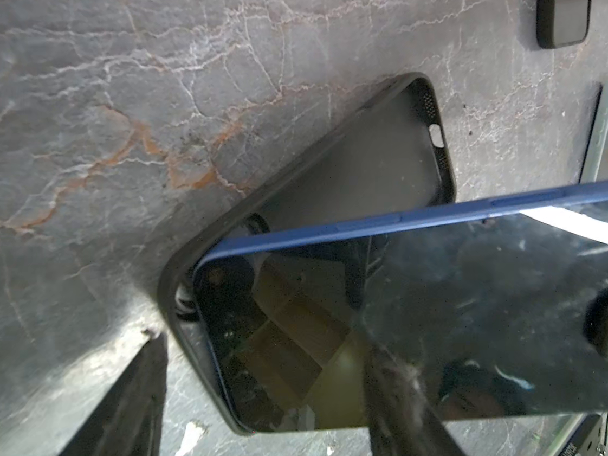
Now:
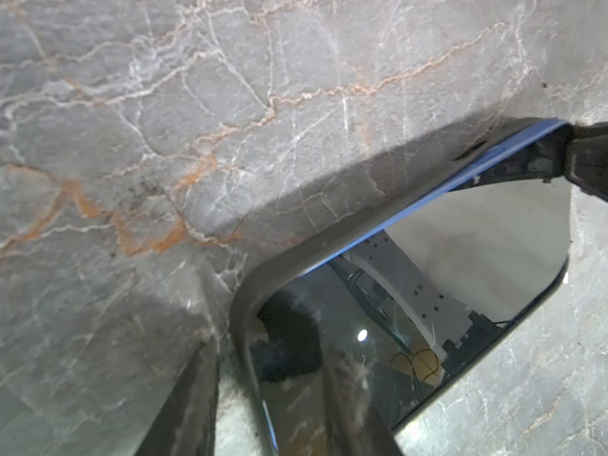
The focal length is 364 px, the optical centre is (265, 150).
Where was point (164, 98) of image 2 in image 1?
[210, 73]
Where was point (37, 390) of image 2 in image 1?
[100, 283]
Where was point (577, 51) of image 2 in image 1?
[487, 84]
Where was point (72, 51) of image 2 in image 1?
[153, 29]
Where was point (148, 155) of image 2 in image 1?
[195, 114]
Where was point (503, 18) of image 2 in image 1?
[439, 52]
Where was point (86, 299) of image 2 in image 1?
[142, 217]
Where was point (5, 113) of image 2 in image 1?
[104, 67]
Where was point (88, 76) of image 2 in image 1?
[162, 49]
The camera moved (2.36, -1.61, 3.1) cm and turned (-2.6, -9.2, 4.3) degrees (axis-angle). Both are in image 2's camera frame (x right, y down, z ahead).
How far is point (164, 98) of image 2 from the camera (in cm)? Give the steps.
Match in image 1: (210, 73)
Lens distortion: small
Corrected for the turn = (210, 73) rotated by (2.6, 9.2, -4.3) degrees = (262, 59)
Shift in x = 262 - 164 = 98 px
Pixels from centre = 262 - 265 = -3 px
Depth = (focal length * move right - pixels from centre * move ahead) / shift = (364 * 2.36 - (-3) * 3.1) / 98 = (859.04 - (-9.3)) / 98 = 868.34 / 98 = 8.9 cm
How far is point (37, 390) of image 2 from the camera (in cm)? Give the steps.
Match in image 1: (100, 283)
Lens distortion: small, but non-square pixels can throw off triangulation
Depth by eye ≈ 8.1 cm
